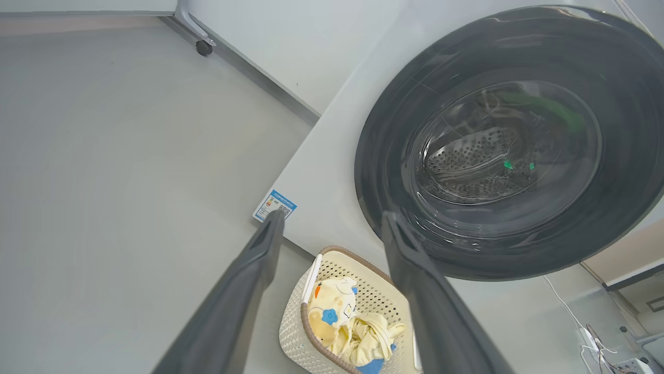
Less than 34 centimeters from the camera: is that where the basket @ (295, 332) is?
No.
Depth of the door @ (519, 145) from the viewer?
About 44.2 centimeters.
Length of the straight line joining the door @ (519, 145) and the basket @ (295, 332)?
About 50.7 centimeters.
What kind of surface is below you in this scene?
A plain grey floor
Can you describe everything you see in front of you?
A white front-loading washing machine with a large, dark round door takes up the right side of the view. Beside it on the grey floor is a cream perforated basket holding pale yellow fabric with blue and orange patches. White cables and plugs are visible in the lower right corner, and my two dark gripper fingers reach in from the bottom.
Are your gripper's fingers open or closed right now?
Open
